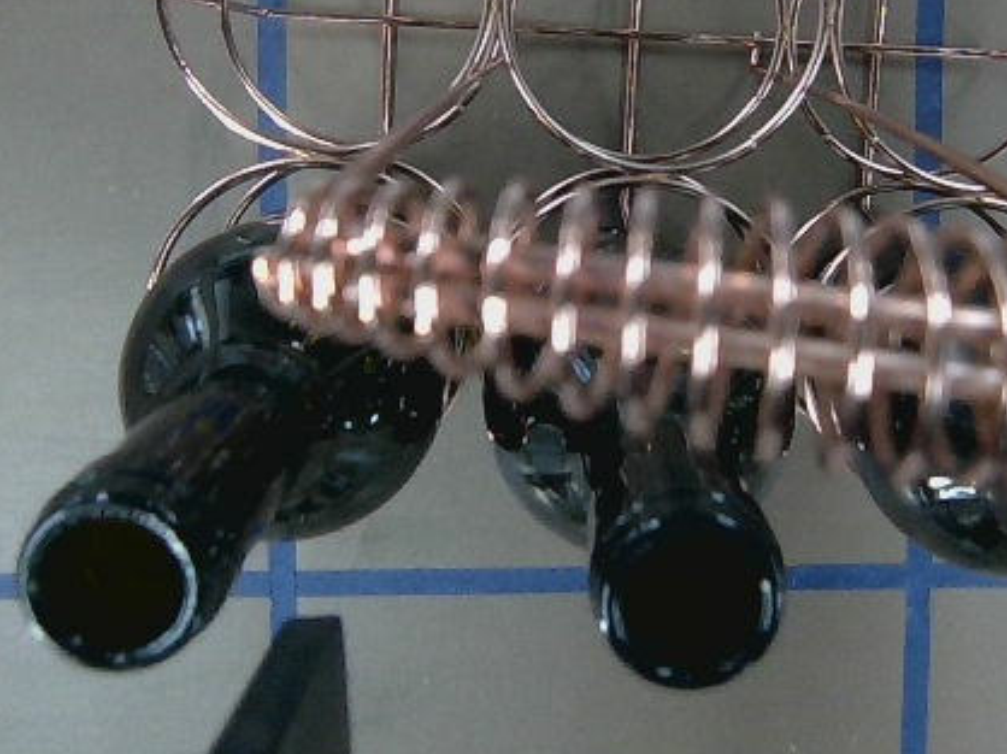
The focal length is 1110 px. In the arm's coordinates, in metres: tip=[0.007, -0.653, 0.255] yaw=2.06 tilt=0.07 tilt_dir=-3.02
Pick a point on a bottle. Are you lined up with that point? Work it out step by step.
Bottle: at (266, 427)
Where the gripper would land: (680, 633)
Error right in the image ≈ -0.064 m
Error up in the image ≈ 0.026 m
Image right, in the arm's axes = (cos(yaw), sin(yaw)) = (cos(2.06), sin(2.06)) = (-0.470, 0.883)
Image up, in the arm's axes = (-sin(yaw), cos(yaw)) = (-0.883, -0.470)
Move = error right · image right + error up · image up = -0.064 · (-0.470, 0.883) + 0.026 · (-0.883, -0.470) = (0.007, -0.069) m
Goal = tip + move = (0.007, -0.653) + (0.007, -0.069) = (0.014, -0.722) m
Distance to move = √(0.007² + (-0.069)²) = 0.069 m
Lined up (within 0.02 m)? 0.069 ≥ 0.02, so no
